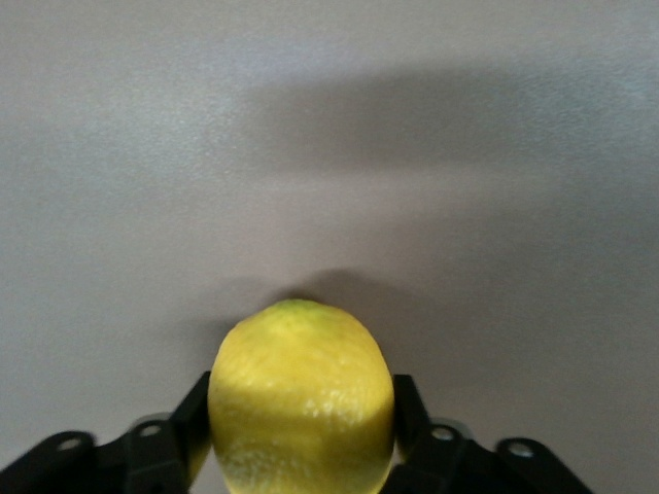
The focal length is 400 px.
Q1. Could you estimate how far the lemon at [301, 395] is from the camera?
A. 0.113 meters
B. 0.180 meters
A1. A. 0.113 meters

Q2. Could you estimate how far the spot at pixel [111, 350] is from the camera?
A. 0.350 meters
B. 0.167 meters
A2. B. 0.167 meters

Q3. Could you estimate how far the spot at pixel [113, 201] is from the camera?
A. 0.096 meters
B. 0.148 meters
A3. B. 0.148 meters

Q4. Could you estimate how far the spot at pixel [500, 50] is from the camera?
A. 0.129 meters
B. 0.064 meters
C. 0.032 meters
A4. A. 0.129 meters

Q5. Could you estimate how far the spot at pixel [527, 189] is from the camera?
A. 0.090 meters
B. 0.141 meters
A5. B. 0.141 meters

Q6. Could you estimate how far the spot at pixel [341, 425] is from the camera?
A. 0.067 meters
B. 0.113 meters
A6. B. 0.113 meters

